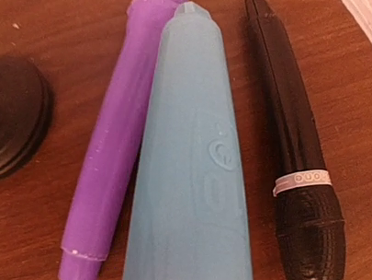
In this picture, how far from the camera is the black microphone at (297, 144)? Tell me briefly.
Approximately 192mm.
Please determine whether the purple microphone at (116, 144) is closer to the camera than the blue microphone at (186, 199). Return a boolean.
false
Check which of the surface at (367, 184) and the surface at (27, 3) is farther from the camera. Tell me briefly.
Probably the surface at (27, 3).
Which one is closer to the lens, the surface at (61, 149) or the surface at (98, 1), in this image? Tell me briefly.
It looks like the surface at (61, 149) is nearer.
